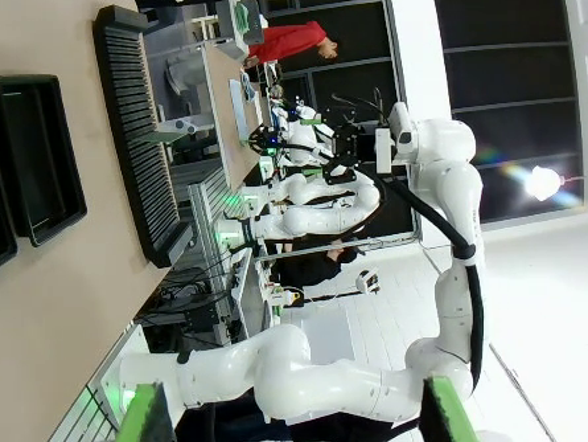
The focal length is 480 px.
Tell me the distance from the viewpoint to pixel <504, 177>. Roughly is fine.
19 ft
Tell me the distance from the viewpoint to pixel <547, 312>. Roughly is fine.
13 ft
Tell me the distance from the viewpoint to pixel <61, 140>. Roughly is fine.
2 ft
